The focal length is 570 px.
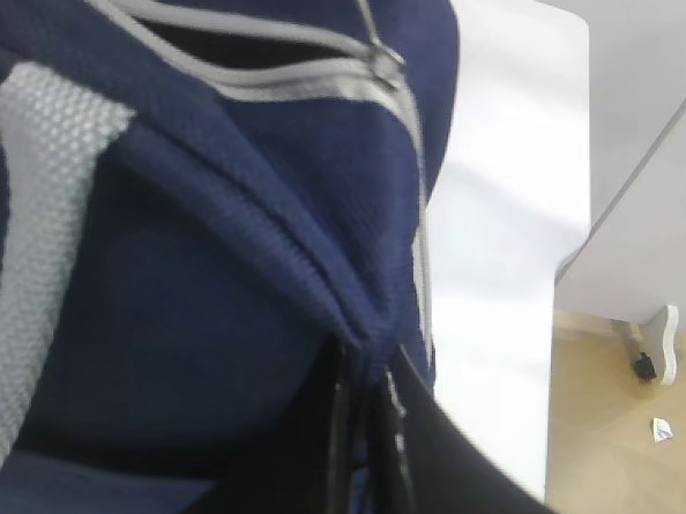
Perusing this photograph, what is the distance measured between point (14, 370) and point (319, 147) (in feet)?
0.248

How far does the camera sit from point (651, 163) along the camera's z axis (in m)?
0.933

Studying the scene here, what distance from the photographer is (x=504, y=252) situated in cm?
37.9

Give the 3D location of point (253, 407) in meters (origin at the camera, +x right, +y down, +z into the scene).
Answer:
(-0.018, 0.031, 0.119)

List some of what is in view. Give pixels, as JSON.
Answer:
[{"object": "grey zipper", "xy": [416, 170]}]

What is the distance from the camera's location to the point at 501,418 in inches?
11.67

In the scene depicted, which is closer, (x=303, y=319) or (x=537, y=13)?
(x=303, y=319)

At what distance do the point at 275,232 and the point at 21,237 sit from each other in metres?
0.047

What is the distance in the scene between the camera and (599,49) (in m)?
0.784

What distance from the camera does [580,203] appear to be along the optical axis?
428 mm

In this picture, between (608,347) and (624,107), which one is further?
(608,347)

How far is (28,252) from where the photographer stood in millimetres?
106

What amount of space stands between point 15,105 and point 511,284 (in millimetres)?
313

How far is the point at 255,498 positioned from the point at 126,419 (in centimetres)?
6.7

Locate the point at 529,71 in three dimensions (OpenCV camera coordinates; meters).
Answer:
(0.177, -0.177, 0.534)

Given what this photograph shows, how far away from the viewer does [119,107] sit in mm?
97

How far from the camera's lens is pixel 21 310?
11.2 cm

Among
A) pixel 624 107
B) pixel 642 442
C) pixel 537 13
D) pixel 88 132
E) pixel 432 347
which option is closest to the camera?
pixel 88 132
